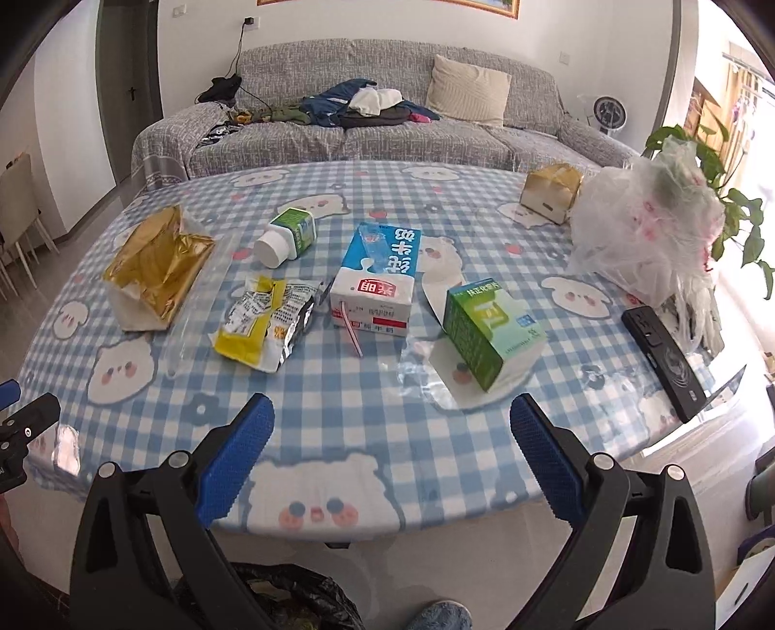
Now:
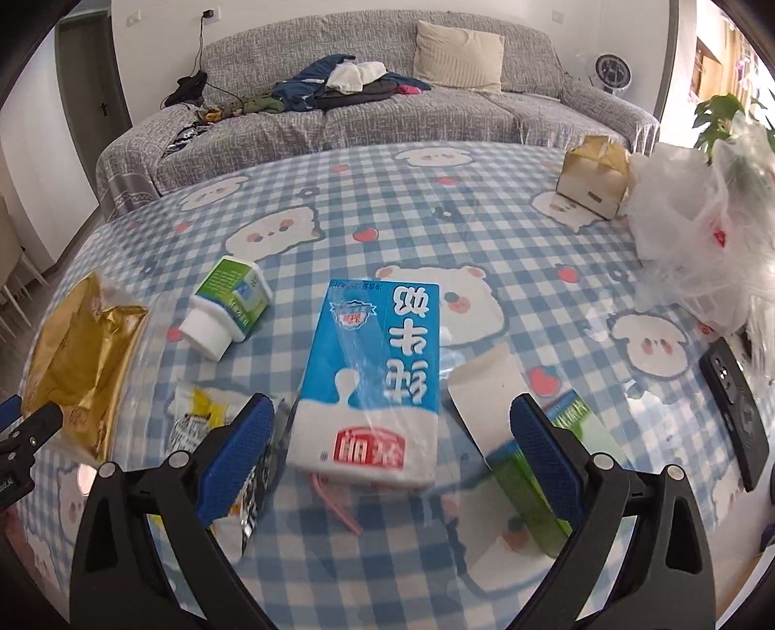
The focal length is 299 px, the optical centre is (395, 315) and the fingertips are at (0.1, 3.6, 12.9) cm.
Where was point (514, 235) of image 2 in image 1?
[478, 224]
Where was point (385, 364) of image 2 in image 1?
[388, 257]
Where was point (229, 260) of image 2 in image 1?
[294, 209]
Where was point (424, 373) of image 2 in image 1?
[408, 262]
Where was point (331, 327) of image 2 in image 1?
[360, 241]
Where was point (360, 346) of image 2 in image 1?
[375, 249]
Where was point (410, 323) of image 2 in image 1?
[403, 243]
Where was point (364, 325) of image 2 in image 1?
[378, 242]
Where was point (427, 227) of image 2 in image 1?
[419, 214]
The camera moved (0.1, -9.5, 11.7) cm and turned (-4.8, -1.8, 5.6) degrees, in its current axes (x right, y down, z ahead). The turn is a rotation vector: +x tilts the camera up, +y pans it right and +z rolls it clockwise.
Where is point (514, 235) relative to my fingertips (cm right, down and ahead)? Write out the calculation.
Same point in image 1: (478, 224)
Lens distortion: small
Without the rotation = (478, 224) rotated by (4.8, 1.8, -5.6) degrees = (480, 186)
Parallax in y = 186 - 235 = -49 px
Pixels from centre = 186 - 315 = -129 px
Depth = (focal length × move down - pixels from centre × move ahead) / parallax = (299 × (-9.5) - (-129) × 11.7) / (-49) = (-2840.5 - (-1509.3)) / (-49) = -1331.2 / (-49) = 27.2 cm
Right of the camera ≈ 11.7 cm
Down from the camera ≈ -7.9 cm
From the fingertips = (right, down, depth) - fingertips = (11.7, -7.9, 27.2) - (0.1, 3.6, 12.9) = (11.6, -11.5, 14.3) cm
Between the fingers? no
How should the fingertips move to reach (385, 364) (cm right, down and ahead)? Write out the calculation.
Same point in image 1: (388, 257)
Lens distortion: small
Without the rotation = (388, 257) rotated by (4.8, 1.8, -5.6) degrees = (390, 231)
Parallax in y = 231 - 364 = -133 px
Pixels from centre = 231 - 315 = -84 px
Depth = (focal length × move down - pixels from centre × move ahead) / parallax = (299 × (-9.5) - (-84) × 11.7) / (-133) = (-2840.5 - (-982.8)) / (-133) = -1857.7 / (-133) = 14.0 cm
Right of the camera = (x - centre x) × depth / focal length = (385 - 395) × 14.0 / 299 = -0.5 cm
Down from the camera = (y - centre y) × depth / focal length = (364 - 315) × 14.0 / 299 = 2.3 cm
From the fingertips = (right, down, depth) - fingertips = (-0.5, 2.3, 14.0) - (0.1, 3.6, 12.9) = (-0.6, -1.3, 1.1) cm
Between the fingers? maybe
